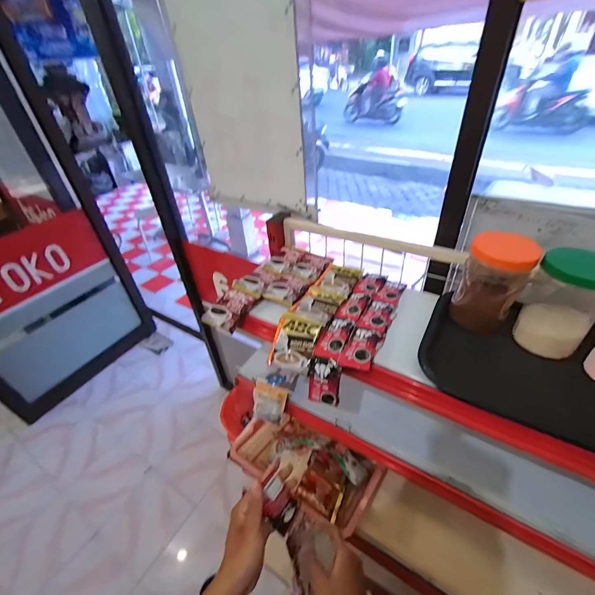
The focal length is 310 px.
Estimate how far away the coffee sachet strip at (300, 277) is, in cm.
71.3
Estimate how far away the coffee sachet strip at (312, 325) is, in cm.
63.7
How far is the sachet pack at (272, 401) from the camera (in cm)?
76.6
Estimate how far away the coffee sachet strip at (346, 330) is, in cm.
62.5
